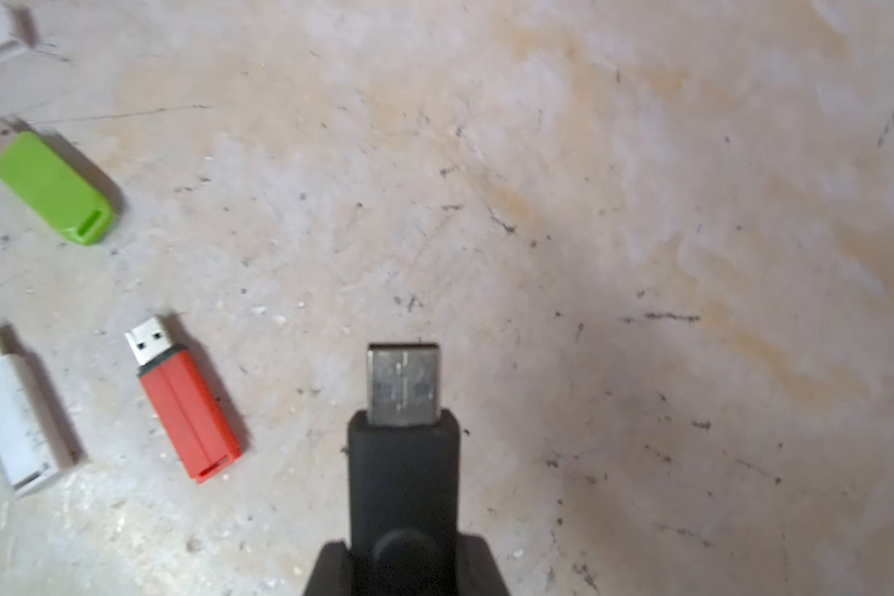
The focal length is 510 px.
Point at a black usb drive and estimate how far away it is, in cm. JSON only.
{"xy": [401, 433], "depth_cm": 8.5}
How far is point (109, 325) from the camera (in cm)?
18.0
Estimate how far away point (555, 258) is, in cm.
18.3
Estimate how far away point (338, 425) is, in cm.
17.5
